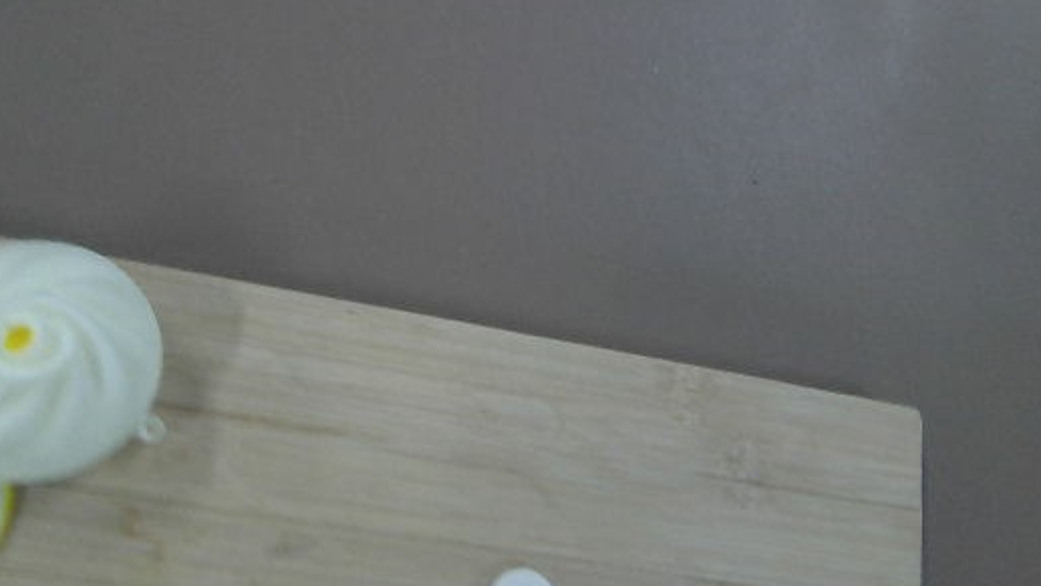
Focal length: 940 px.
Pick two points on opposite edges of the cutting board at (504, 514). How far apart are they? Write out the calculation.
Real size ≈ 26.2 cm
Edges: (19, 514), (919, 514)
Apparent size = 919 - 19 = 900 px
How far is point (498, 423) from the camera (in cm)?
27.1
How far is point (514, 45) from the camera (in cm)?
32.2
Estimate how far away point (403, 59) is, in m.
0.31
